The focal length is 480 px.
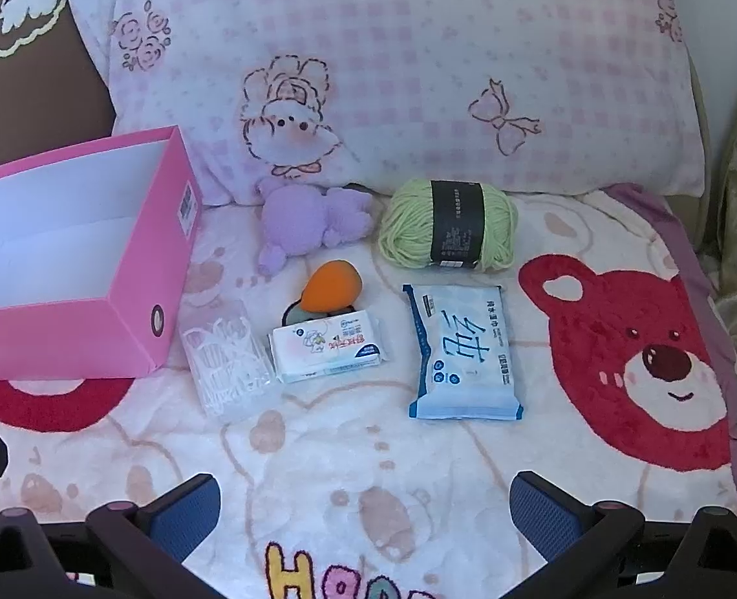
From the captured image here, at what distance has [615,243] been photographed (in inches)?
17.77

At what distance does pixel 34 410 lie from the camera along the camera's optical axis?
34.7 cm

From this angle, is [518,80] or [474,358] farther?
[518,80]

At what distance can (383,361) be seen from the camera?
0.378 metres

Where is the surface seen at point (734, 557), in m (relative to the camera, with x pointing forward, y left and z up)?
(0.060, -0.069, -0.044)

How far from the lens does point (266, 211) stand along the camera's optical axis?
0.440 meters

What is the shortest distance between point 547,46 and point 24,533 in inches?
20.17

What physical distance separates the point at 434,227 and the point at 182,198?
232 millimetres

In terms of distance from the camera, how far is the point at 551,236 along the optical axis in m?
0.456

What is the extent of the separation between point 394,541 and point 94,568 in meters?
0.252

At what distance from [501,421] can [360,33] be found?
371mm

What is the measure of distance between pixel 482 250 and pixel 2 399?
0.460 metres

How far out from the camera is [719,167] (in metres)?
0.658

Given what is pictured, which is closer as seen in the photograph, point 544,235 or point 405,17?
point 405,17

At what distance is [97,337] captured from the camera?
314 mm

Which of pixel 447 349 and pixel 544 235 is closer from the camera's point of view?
pixel 447 349

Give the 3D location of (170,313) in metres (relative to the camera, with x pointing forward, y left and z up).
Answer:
(0.394, 0.171, -0.008)

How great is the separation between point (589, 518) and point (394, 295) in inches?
13.11

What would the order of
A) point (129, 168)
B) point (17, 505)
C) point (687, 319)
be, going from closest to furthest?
point (17, 505) → point (687, 319) → point (129, 168)

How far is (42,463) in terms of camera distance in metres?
0.317

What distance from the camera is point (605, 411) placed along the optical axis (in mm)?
341

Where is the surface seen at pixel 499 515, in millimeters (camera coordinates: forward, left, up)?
(298, -91, -146)

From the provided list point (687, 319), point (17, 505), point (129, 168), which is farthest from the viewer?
point (129, 168)
